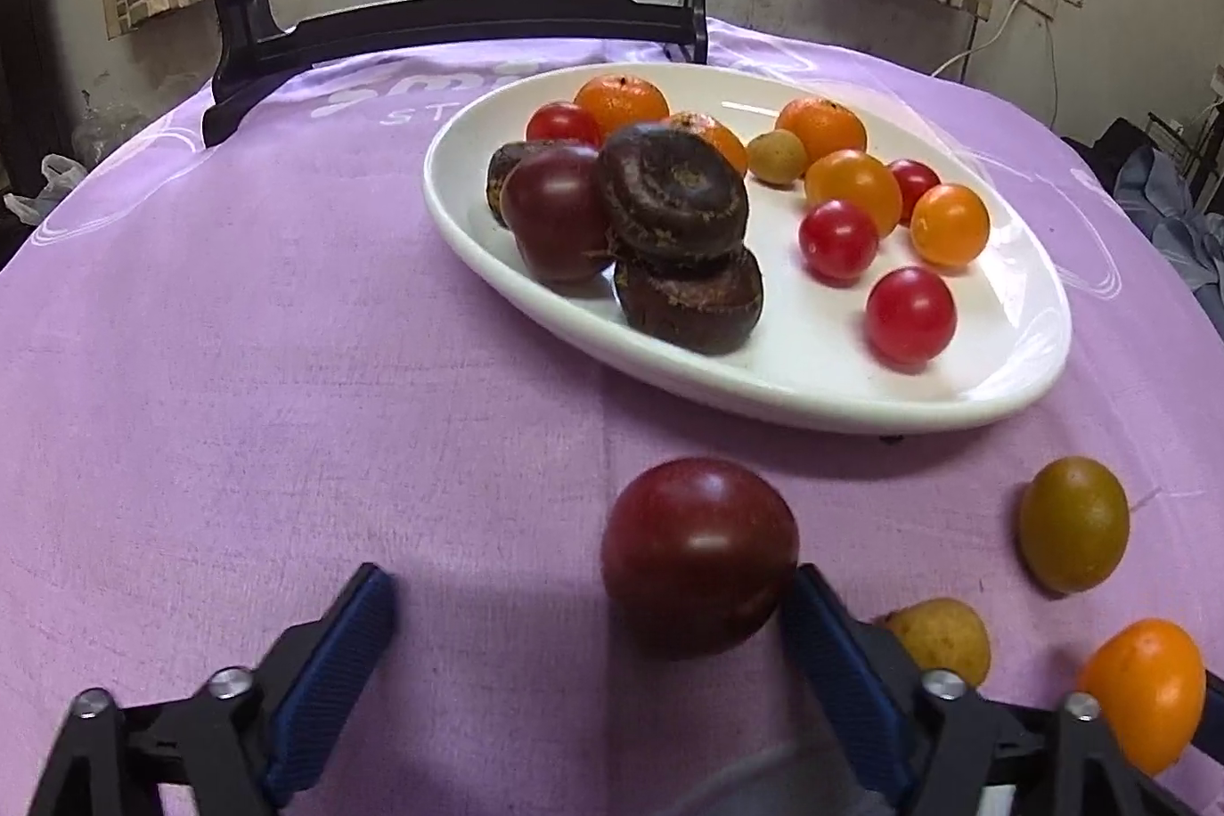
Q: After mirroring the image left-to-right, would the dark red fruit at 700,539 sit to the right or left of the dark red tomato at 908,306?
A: right
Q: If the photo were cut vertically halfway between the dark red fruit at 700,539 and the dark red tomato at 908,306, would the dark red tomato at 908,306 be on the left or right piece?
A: right
